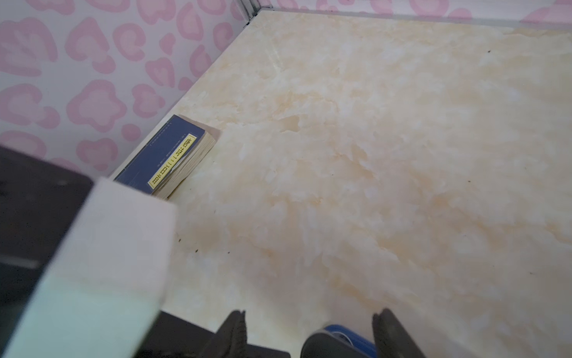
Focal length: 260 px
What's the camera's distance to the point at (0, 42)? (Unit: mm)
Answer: 405 millimeters
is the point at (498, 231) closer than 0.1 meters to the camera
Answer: No
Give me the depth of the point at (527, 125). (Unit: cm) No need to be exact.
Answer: 23 centimeters
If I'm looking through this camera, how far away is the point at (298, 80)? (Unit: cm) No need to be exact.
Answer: 40 centimeters
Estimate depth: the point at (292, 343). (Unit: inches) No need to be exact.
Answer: 9 inches
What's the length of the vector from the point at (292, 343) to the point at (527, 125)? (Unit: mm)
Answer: 293 millimeters
